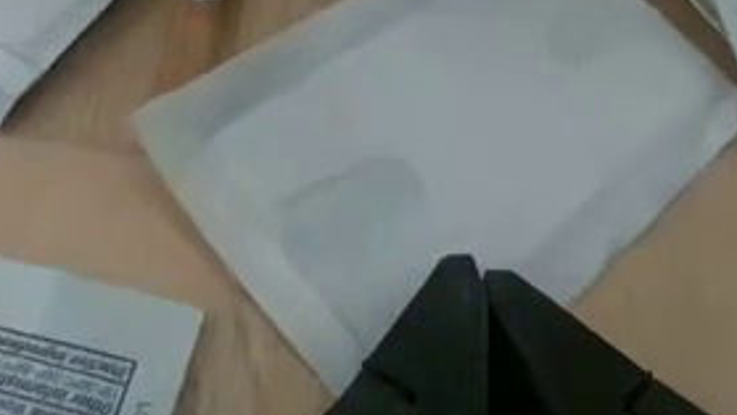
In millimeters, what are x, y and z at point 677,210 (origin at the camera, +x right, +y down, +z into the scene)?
(47, 0, 128)

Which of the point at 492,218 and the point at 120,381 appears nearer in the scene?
the point at 120,381

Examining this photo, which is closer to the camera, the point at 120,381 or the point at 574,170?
the point at 120,381

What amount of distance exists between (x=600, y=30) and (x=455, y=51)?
0.03 meters

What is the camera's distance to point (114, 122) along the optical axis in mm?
114

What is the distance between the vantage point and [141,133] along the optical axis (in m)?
0.11

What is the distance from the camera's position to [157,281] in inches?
4.15

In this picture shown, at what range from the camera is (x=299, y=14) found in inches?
5.07

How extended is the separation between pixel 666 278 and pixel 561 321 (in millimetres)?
41

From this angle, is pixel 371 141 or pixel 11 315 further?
pixel 371 141

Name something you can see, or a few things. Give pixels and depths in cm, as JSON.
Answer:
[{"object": "plain white packet", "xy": [445, 136], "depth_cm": 12.4}]

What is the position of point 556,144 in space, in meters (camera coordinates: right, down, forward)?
(0.029, -0.010, 0.128)

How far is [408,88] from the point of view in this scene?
0.13m

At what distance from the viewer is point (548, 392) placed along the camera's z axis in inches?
2.91

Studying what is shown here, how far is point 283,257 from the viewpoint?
0.362 feet

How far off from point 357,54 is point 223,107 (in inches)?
0.89

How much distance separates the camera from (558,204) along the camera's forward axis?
0.12m

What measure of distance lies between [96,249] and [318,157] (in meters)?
0.03
